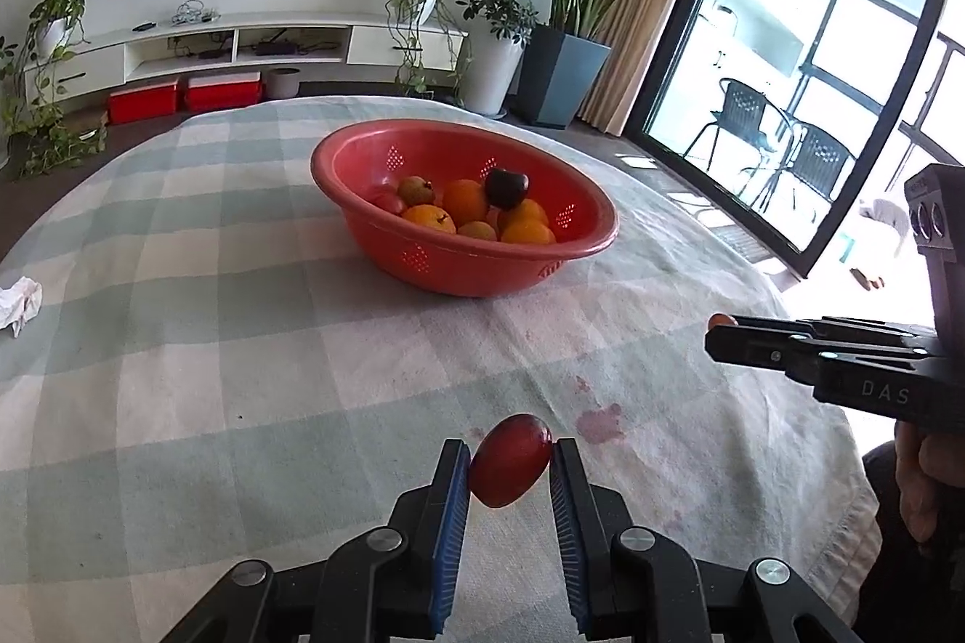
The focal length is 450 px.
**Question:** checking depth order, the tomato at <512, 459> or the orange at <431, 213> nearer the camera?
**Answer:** the tomato

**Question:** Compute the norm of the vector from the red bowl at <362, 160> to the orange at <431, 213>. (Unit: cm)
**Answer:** around 7.9 cm

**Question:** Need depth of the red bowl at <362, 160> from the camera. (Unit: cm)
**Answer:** around 28.6 cm

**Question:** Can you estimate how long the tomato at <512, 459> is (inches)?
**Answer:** around 1.1 in

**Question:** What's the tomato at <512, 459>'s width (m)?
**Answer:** around 0.018 m

